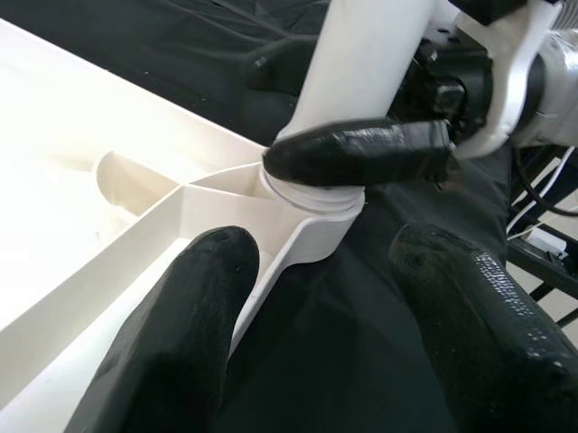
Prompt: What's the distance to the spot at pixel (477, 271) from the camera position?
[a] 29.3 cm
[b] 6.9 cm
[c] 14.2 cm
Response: b

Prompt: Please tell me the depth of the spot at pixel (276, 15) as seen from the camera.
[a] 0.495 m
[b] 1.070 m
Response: a

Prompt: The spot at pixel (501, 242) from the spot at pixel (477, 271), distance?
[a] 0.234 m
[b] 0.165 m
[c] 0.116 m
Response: a

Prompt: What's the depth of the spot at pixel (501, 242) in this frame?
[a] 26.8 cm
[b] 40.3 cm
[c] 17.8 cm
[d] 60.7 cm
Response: a

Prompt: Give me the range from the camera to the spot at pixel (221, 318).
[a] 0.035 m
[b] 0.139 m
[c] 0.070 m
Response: c

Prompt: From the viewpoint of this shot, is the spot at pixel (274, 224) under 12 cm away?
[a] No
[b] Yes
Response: a

